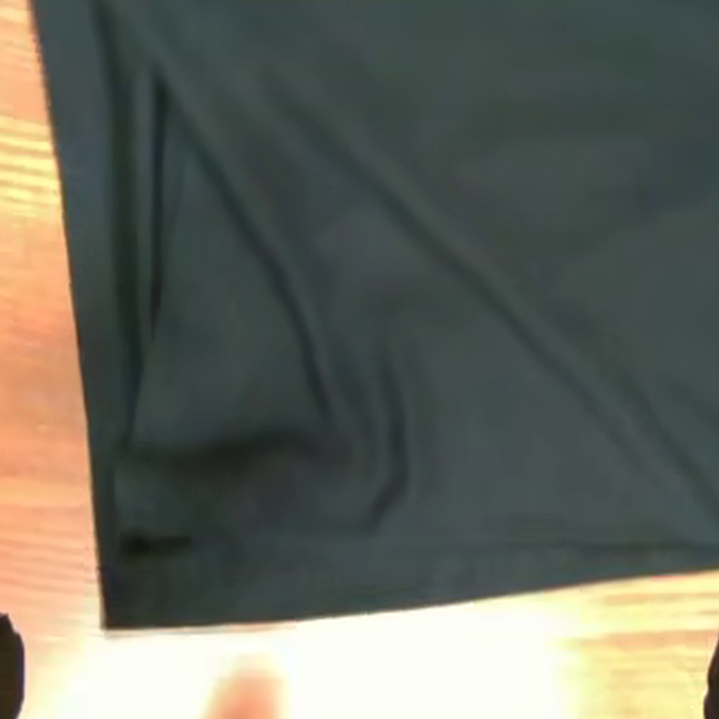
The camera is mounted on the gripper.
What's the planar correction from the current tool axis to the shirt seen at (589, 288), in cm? Right by 10.7 cm, then down by 3.3 cm
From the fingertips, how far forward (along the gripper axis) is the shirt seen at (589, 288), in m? ~0.268 m
